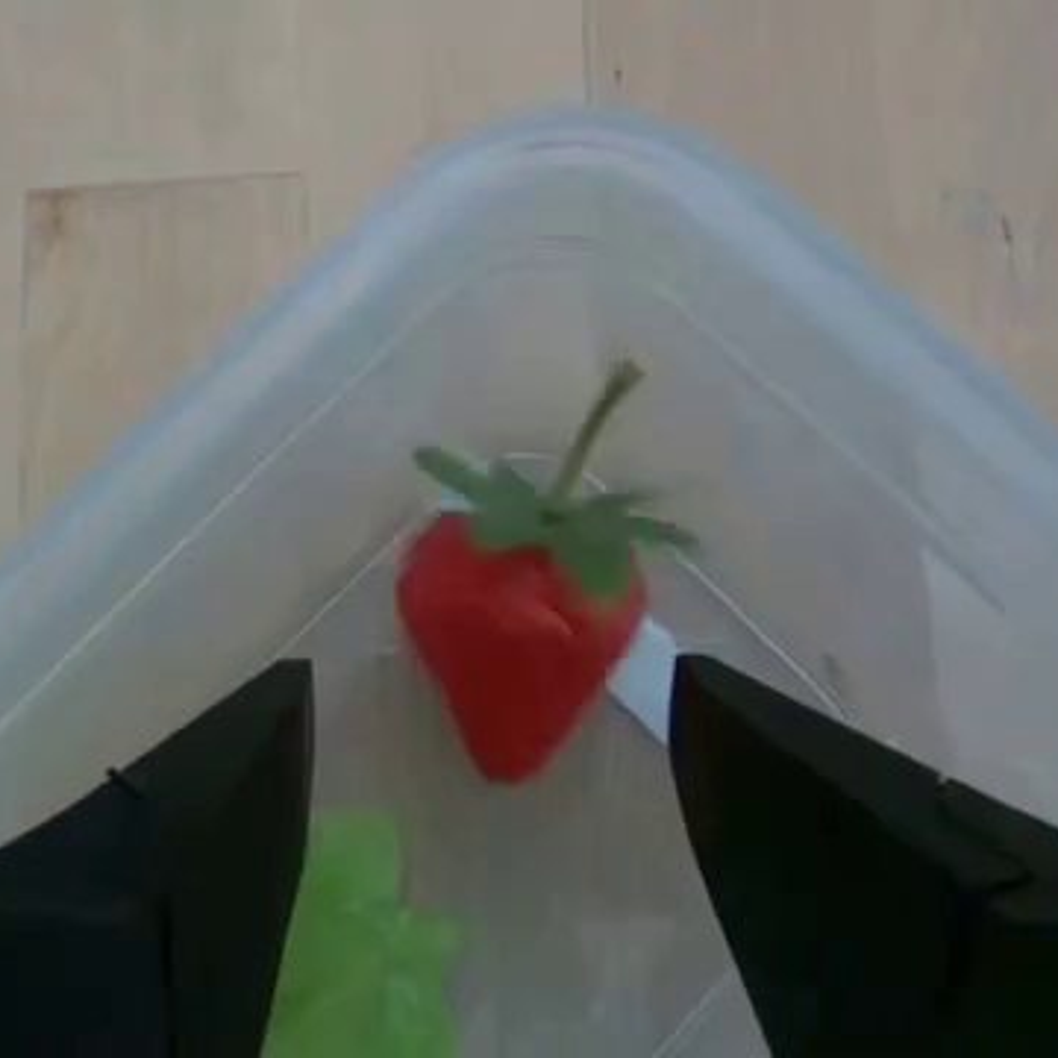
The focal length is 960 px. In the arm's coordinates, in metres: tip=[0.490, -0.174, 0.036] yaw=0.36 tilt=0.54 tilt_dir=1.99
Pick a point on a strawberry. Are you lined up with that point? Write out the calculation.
Strawberry: at (521, 592)
Where the gripper would land: (482, 697)
Gap right in the image ≈ 0.004 m
Gap up in the image ≈ 0.013 m
Image right, in the arm's axes = (cos(yaw), sin(yaw)) = (cos(0.36), sin(0.36)) = (0.936, 0.352)
Image up, in the arm's axes = (-sin(yaw), cos(yaw)) = (-0.352, 0.936)
Move = gap right × image right + gap up × image up = 0.004 × (0.936, 0.352) + 0.013 × (-0.352, 0.936) = (-0.001, 0.014) m
New position = tip + move = (0.490, -0.174) + (-0.001, 0.014) = (0.489, -0.160) m
Length of the move = √((-0.001)² + 0.014²) = 0.014 m
Lined up (within 0.02 m)? 0.014 < 0.02, so yes
